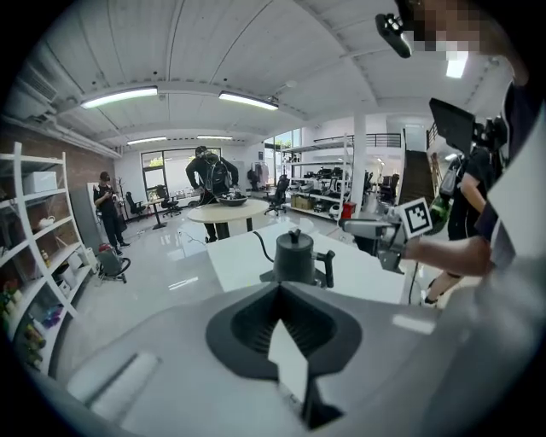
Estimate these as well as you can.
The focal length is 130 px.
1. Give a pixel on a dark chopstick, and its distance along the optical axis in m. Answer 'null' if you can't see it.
null
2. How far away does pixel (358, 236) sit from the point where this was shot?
Approximately 0.27 meters.
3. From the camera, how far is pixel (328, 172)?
Approximately 2.75 meters.
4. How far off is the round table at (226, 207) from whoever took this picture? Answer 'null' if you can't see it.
Approximately 1.49 meters.
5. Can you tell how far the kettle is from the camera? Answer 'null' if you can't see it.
Approximately 0.30 meters.
